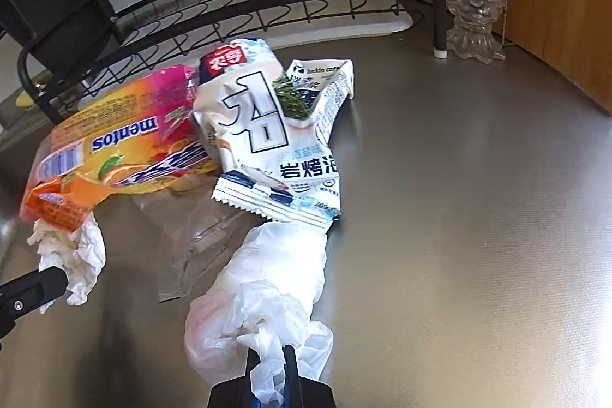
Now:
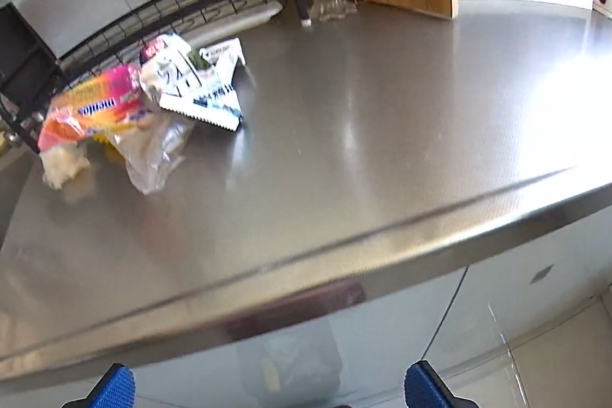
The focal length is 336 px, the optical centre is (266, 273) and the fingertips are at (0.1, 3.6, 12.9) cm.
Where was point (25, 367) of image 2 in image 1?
out of view
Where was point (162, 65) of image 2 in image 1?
[232, 91]
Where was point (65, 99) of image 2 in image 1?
[76, 122]
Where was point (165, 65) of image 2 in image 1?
[237, 92]
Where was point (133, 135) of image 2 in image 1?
[166, 201]
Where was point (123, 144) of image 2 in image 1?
[151, 210]
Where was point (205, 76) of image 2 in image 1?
[296, 128]
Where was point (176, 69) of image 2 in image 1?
[253, 103]
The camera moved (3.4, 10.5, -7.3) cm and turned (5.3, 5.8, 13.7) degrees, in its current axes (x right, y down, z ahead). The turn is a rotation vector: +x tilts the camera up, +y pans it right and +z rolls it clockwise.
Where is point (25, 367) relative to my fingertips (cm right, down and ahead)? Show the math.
In image 1: out of view, so can't triangulate
Estimated depth ≈ 20.9 cm
Right of the camera ≈ -19.3 cm
Down from the camera ≈ 7.5 cm
Offset = (right, down, depth) − fingertips = (-19.3, 7.5, 20.9) − (0.1, 3.6, 12.9) = (-19.4, 3.9, 8.0) cm
Between the fingers? no
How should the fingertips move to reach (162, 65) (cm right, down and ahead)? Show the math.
In image 1: (232, 91)
Lens distortion: too large to triangulate
Estimated depth ≈ 23.6 cm
Right of the camera ≈ -8.9 cm
Down from the camera ≈ -17.8 cm
Offset = (right, down, depth) − fingertips = (-8.9, -17.8, 23.6) − (0.1, 3.6, 12.9) = (-9.0, -21.4, 10.7) cm
Between the fingers? no
